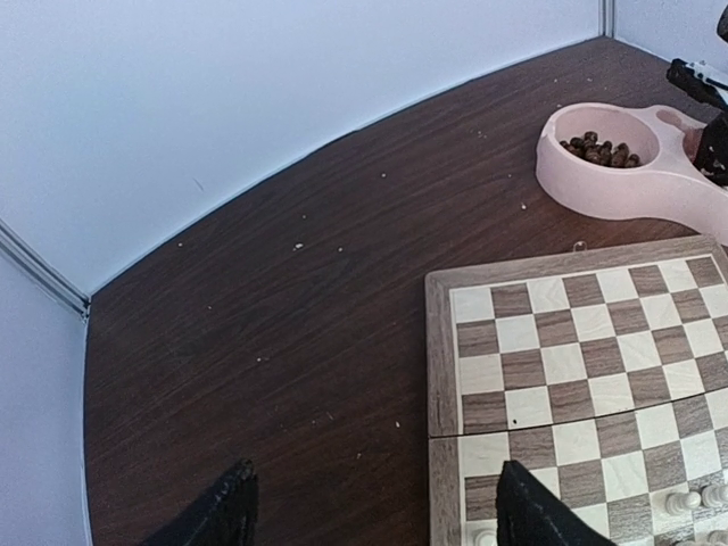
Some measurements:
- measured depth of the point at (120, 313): 0.468 meters
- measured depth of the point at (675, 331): 0.230 meters
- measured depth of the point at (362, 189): 0.462 meters
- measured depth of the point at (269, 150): 0.544 meters
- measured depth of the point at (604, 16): 0.585 meters
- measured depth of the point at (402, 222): 0.409 meters
